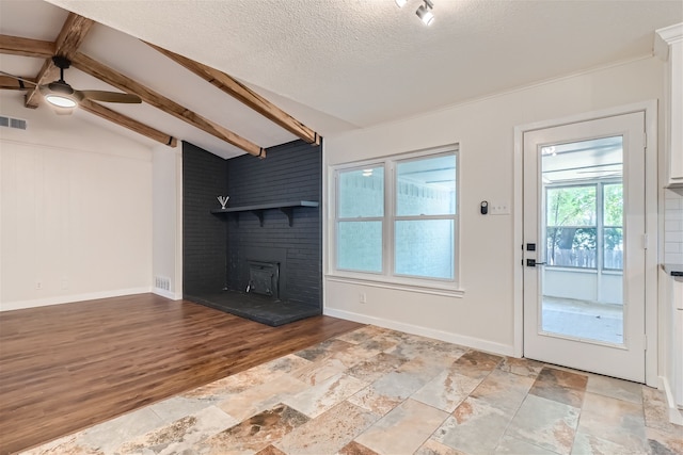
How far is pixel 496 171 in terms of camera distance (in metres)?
3.28

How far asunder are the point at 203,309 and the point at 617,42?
5738 millimetres

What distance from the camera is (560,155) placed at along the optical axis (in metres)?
2.97

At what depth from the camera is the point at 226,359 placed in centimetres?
316

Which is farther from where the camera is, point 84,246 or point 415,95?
point 84,246

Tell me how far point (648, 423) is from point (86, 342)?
5044 millimetres

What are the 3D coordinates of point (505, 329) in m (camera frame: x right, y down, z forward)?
(1.60, 1.00, 3.22)

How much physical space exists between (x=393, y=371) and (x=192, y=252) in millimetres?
4706

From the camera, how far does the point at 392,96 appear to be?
3.44 m

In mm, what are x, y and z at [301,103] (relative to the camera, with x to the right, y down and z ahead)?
(-469, -1450, 3865)

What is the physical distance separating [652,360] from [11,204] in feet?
26.6

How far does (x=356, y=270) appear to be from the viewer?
181 inches

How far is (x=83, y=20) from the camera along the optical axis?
10.4ft

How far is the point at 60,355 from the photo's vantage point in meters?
3.32

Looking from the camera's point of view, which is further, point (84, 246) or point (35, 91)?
point (84, 246)

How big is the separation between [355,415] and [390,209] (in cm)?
258

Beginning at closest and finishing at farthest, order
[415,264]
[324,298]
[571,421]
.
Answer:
[571,421] < [415,264] < [324,298]

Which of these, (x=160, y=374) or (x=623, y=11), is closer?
(x=623, y=11)

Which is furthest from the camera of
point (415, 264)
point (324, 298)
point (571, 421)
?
point (324, 298)

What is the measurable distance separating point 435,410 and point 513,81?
2.87m

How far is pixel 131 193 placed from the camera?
21.1 feet

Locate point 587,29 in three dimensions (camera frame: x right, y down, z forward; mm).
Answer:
(1727, -1394, 2316)

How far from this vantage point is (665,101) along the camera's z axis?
7.92 feet
